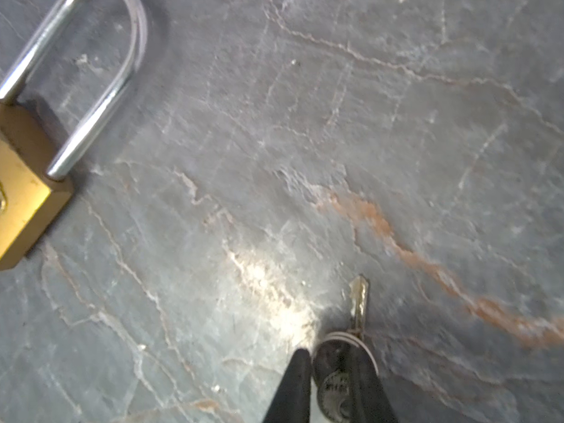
In camera coordinates, the small silver key at 359,302 has a depth of 0.10 meters.
Point 227,295 lies at roughly 0.12 meters from the camera.
Between point 337,308 and point 152,277, the nearer to the camera turns out to be point 337,308.
